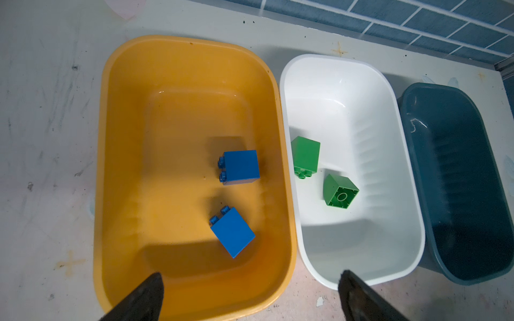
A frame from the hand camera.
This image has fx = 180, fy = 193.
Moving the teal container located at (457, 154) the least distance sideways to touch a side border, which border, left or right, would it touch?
Right.
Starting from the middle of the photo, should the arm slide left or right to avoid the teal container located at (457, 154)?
Left.
